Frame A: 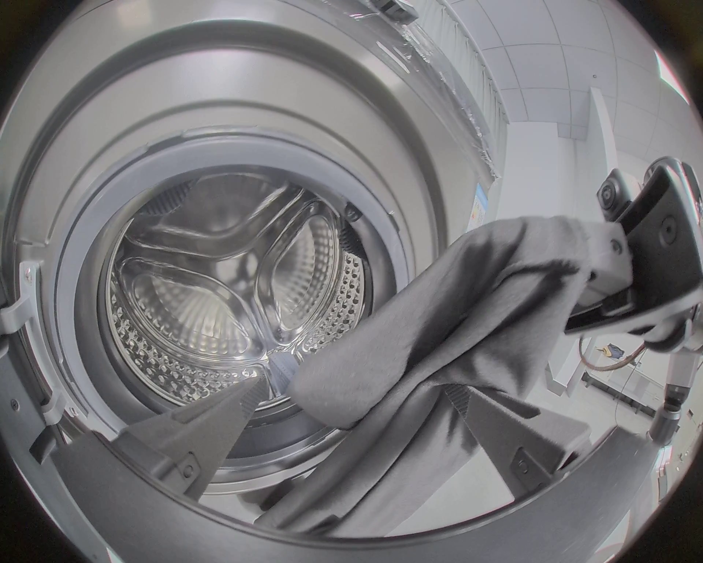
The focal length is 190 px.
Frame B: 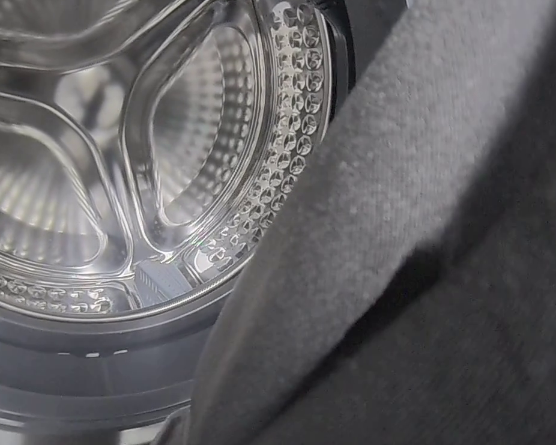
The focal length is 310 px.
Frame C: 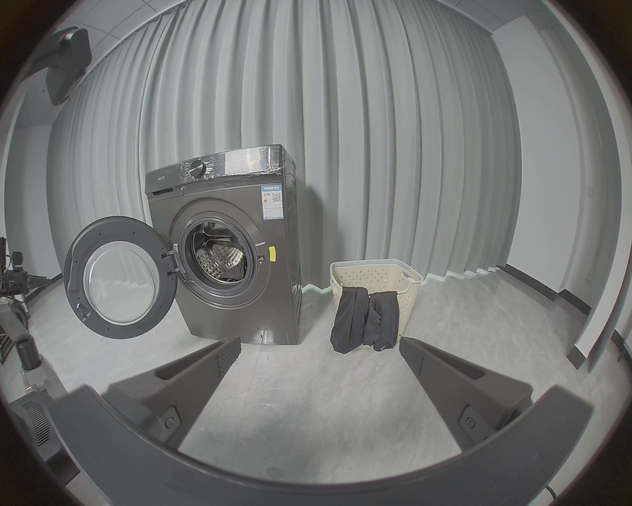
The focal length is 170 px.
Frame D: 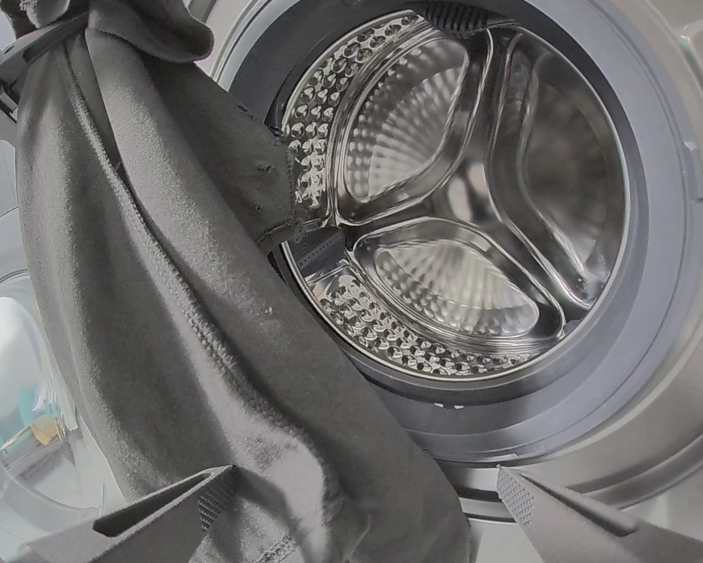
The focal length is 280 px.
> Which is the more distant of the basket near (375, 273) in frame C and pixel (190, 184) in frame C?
basket near (375, 273) in frame C
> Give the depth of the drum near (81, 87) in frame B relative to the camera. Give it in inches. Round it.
11
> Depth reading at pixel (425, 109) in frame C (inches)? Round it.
34
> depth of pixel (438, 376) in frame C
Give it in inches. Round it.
2
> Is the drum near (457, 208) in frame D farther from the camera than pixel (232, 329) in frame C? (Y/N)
N.
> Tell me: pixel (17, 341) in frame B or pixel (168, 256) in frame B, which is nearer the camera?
pixel (17, 341) in frame B
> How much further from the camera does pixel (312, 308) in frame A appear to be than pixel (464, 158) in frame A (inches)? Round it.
12
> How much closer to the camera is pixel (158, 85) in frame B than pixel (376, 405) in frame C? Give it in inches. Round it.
5
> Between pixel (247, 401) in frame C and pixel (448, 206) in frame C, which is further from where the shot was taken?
pixel (448, 206) in frame C
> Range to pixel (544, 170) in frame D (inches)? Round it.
12
